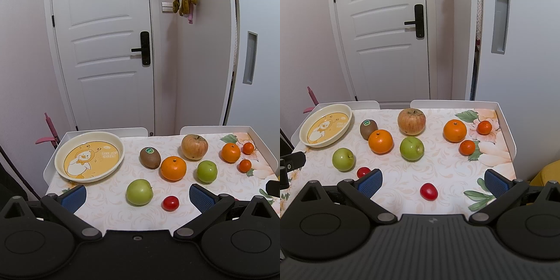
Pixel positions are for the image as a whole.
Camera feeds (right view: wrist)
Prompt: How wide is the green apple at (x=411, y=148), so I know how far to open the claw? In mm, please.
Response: 55 mm, roughly.

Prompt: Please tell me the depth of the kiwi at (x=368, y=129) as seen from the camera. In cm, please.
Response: 40.0 cm from the camera.

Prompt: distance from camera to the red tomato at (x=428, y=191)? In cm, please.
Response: The red tomato at (x=428, y=191) sits about 28.5 cm away.

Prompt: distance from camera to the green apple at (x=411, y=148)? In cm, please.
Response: 33.9 cm or so.

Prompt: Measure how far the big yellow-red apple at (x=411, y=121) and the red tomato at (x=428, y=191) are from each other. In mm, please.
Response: 172 mm

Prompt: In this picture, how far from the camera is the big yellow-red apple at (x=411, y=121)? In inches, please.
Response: Looks like 15.1 in.

